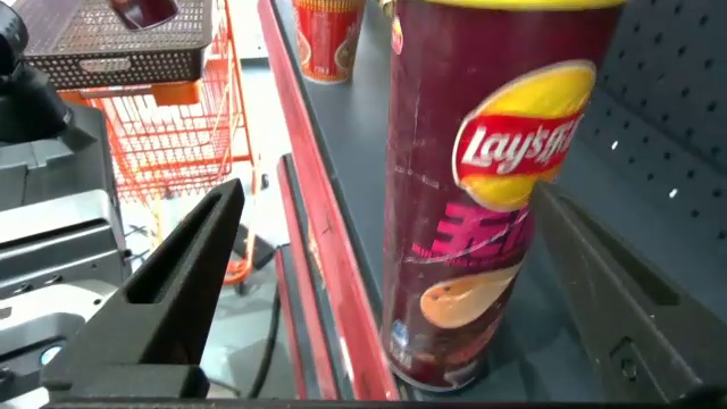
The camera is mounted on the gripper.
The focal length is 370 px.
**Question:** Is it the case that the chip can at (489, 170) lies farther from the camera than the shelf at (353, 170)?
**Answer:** nope

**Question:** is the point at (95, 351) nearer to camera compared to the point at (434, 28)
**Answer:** yep

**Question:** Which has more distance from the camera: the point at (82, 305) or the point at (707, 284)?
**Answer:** the point at (82, 305)

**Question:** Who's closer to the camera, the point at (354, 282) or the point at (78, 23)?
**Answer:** the point at (354, 282)

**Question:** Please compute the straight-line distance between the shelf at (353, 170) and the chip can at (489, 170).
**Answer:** 23.4 cm

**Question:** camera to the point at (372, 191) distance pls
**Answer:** 33.2 cm

